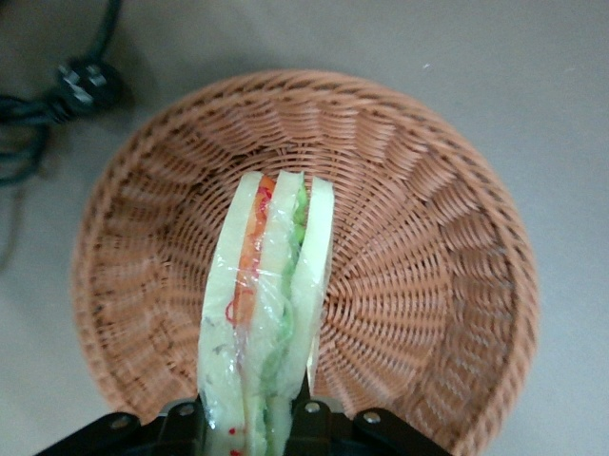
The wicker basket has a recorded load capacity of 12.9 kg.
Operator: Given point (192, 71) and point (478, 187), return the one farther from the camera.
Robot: point (192, 71)
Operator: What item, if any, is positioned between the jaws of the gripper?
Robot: A wrapped sandwich
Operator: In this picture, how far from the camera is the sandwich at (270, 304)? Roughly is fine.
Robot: 121 mm
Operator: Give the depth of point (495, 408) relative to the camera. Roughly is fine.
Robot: 225 mm
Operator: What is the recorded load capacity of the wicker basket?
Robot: The recorded load capacity of the wicker basket is 12.9 kg.
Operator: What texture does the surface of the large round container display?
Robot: A woven wicker texture
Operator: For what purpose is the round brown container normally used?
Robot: Holding or carrying items
